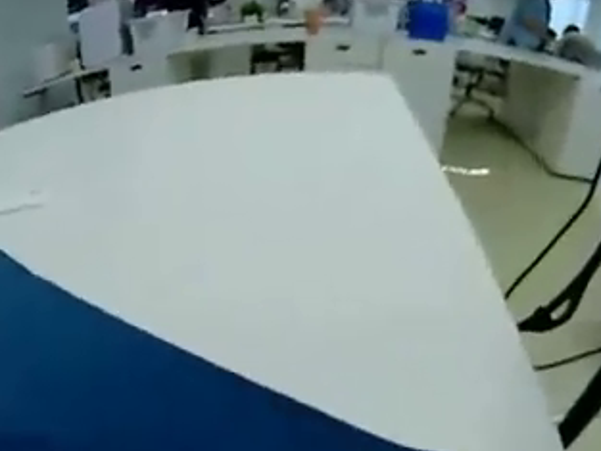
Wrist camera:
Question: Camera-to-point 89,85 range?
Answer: About 2.790 metres.

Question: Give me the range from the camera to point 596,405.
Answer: Looks like 0.330 metres.

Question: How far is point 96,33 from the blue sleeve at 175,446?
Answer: Estimated: 2.616 metres.

